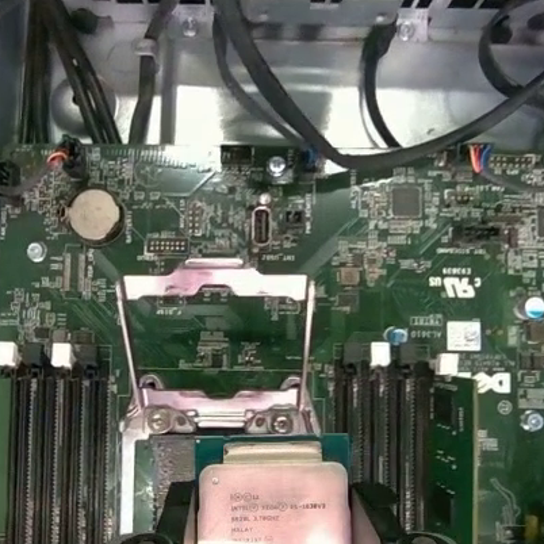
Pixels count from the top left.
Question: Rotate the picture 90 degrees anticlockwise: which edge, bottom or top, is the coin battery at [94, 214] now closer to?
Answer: bottom

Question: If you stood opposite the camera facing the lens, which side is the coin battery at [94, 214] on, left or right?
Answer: right

